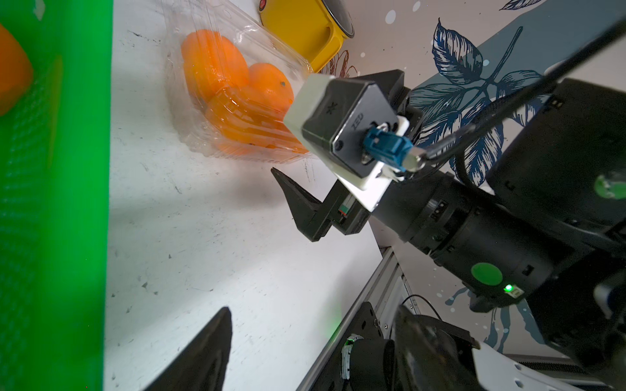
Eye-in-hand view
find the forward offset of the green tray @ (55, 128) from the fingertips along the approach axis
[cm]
3.5 centimeters
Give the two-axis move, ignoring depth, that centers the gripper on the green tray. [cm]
Left by 11.2 centimeters / up by 6.8 centimeters
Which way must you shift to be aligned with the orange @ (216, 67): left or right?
Left
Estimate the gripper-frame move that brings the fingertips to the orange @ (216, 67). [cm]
Left by 9.7 centimeters / up by 9.2 centimeters / forward by 19.1 centimeters
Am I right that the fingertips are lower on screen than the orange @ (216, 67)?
Yes
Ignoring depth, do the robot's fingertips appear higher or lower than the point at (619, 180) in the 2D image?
Lower
